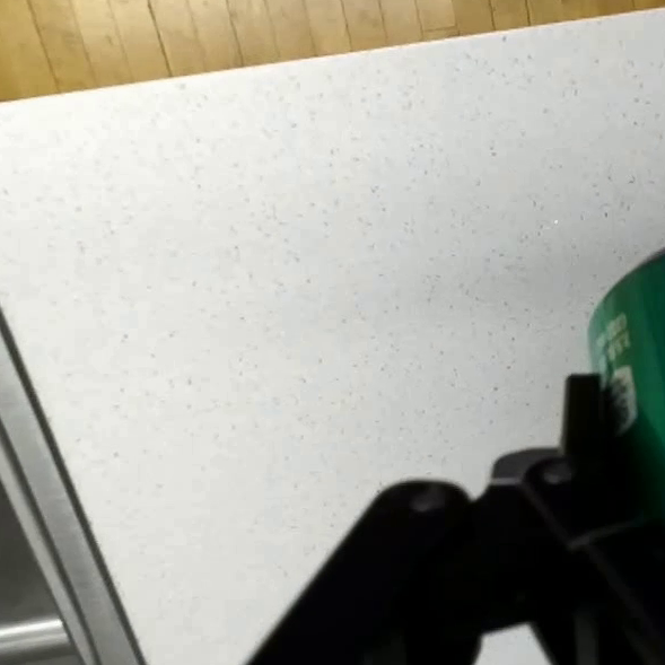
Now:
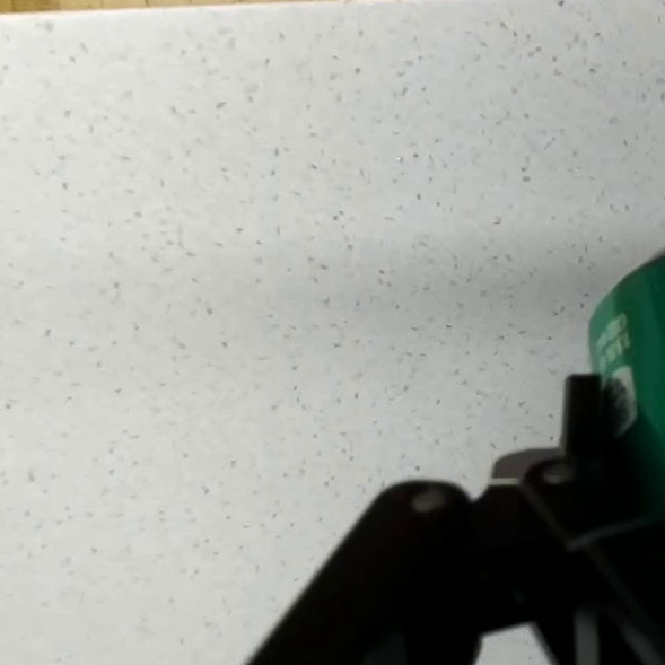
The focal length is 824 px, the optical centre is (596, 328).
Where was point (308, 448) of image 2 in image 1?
[368, 346]
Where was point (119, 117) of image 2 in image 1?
[230, 139]
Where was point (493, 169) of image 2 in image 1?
[472, 150]
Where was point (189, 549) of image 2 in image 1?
[295, 422]
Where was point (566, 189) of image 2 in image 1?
[520, 158]
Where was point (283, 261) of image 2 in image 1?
[342, 222]
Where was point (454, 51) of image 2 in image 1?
[439, 76]
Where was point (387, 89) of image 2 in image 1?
[399, 105]
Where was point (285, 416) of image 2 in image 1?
[351, 325]
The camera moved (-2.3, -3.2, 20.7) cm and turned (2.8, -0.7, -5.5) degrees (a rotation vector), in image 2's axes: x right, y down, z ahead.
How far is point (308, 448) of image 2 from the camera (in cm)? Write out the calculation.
Match in image 1: (368, 346)
Lens distortion: small
With the camera's turn undone = (368, 346) rotated by (-2.8, 0.7, 5.5) degrees = (376, 365)
Disparity in y = 365 − 448 = -83 px
Pixels from centre = 365 − 328 = 37 px
Depth = (focal length × move down − pixels from centre × move ahead) / disparity = (824 × (-3.2) − 37 × 20.7) / (-83) = (-2636.8 − 765.9) / (-83) = -3402.7 / (-83) = 41.0 cm
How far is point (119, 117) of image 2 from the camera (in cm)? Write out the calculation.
Match in image 1: (230, 139)
Lens distortion: small
With the camera's turn undone = (230, 139) rotated by (-2.8, 0.7, 5.5) degrees = (263, 149)
Disparity in x = 263 − 119 = 144 px
Pixels from centre = 263 − 596 = -333 px
Depth = (focal length × move right − pixels from centre × move ahead) / disparity = (824 × (-2.3) − (-333) × 20.7) / 144 = (-1895.2 − (-6893.1)) / 144 = 4997.9 / 144 = 34.7 cm
